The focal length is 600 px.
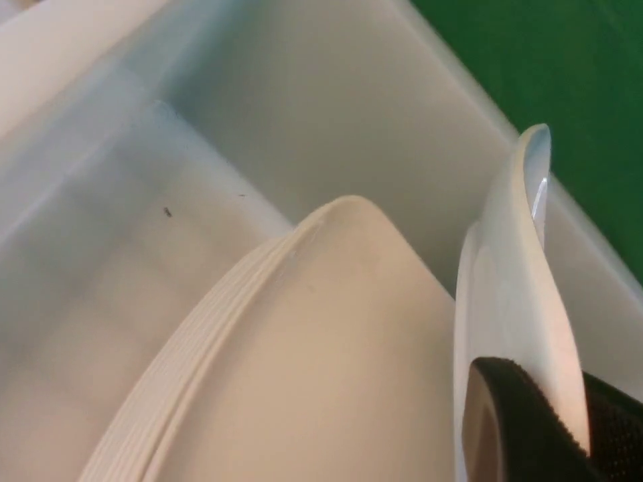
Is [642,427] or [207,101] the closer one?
[642,427]

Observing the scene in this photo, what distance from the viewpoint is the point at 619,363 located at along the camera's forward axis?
0.37 m

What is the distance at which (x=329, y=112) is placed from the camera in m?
0.33

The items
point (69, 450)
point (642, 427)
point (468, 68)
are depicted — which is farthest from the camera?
point (468, 68)

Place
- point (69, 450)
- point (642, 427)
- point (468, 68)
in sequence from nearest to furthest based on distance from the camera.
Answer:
point (642, 427) → point (69, 450) → point (468, 68)

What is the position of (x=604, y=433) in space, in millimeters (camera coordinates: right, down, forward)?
(42, 28, 91)

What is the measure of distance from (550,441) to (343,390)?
0.19 meters

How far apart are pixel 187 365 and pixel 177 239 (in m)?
0.13

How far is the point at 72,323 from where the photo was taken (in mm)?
271

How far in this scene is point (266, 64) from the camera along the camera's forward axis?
326 mm

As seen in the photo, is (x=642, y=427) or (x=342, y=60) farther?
(x=342, y=60)

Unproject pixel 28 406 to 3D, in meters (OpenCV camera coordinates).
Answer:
(-0.120, 0.068, 0.244)

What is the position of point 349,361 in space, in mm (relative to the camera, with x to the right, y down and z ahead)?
(13, 56, 279)

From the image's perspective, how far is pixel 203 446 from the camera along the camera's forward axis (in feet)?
0.68

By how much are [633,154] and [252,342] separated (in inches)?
9.32

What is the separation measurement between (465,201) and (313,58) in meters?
0.11

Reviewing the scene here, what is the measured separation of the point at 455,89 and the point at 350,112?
0.184 feet

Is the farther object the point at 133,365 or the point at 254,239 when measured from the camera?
the point at 254,239

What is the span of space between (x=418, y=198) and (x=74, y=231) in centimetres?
18.5

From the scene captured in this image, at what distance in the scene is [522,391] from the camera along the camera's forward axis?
102 mm

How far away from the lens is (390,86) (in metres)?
0.31

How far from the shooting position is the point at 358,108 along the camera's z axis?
1.068 feet

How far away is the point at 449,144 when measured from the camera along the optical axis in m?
0.32
